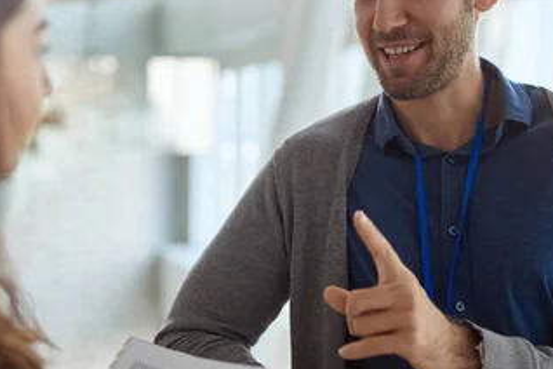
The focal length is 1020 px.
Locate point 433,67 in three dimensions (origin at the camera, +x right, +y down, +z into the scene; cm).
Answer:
(28, -21, 182)

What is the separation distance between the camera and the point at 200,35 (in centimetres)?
761

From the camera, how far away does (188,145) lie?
755 centimetres

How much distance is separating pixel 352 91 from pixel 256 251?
11.2 ft

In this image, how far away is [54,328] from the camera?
6939 mm

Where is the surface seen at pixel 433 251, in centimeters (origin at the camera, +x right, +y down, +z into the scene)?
(26, 11, 172)

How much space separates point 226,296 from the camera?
69.5 inches

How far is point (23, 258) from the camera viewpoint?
677 centimetres

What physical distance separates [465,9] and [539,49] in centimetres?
243

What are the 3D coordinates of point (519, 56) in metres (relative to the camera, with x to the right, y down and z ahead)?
(1.00, -0.53, 4.24)

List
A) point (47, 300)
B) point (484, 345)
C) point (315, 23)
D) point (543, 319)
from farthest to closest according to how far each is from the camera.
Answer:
1. point (47, 300)
2. point (315, 23)
3. point (543, 319)
4. point (484, 345)

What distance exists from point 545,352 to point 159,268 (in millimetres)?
6177

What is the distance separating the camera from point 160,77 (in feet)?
25.2

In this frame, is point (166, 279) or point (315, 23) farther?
point (166, 279)

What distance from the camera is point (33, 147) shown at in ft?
22.1

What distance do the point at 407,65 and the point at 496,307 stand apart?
0.46 metres

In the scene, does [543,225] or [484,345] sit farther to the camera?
[543,225]

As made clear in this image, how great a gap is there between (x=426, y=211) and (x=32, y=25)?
979 mm

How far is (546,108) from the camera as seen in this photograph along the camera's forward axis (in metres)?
1.79

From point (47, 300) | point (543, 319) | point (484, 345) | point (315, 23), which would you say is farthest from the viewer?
point (47, 300)

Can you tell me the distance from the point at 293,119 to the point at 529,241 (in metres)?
3.23

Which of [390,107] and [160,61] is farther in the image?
[160,61]

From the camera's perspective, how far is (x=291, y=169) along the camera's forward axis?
1.82 meters
